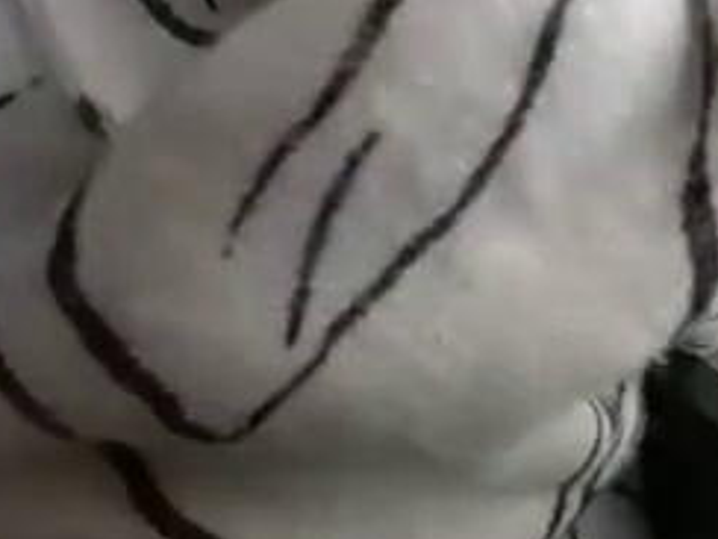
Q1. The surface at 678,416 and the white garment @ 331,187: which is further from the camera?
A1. The surface at 678,416.

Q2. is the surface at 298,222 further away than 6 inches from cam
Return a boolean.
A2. False

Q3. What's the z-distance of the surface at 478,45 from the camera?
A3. About 2.6 inches.

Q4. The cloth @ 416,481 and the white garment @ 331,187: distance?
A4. About 1.0 inches.

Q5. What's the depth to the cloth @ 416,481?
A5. About 3.0 inches.

